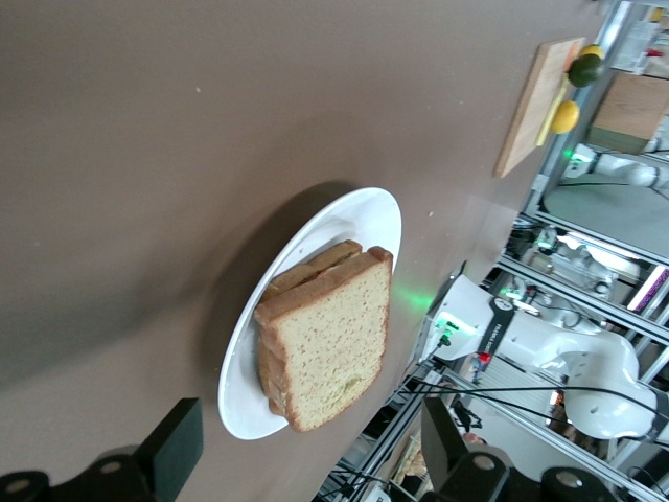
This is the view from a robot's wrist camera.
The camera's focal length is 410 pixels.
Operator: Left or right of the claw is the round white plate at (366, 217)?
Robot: right
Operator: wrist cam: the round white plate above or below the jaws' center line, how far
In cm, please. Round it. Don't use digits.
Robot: up by eight centimetres
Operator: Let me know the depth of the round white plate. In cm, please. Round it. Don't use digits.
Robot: thirty-four centimetres
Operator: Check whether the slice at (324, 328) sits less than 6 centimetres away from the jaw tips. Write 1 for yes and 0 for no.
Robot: 0
